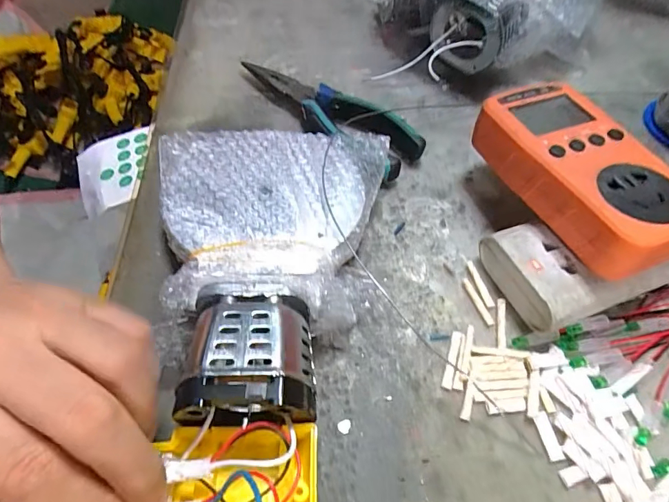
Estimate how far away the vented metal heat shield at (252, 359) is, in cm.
19.6
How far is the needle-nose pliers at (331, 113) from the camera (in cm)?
31.3
